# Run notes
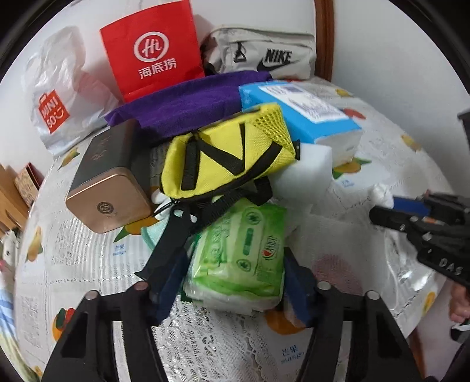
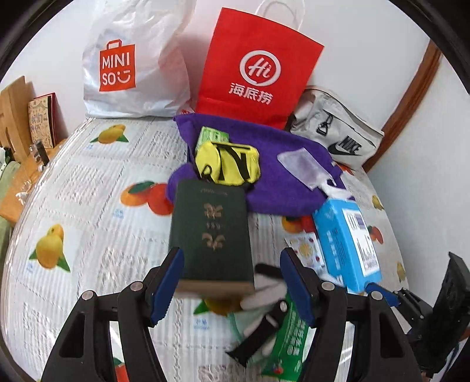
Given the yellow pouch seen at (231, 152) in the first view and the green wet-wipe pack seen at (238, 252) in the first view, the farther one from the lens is the yellow pouch.
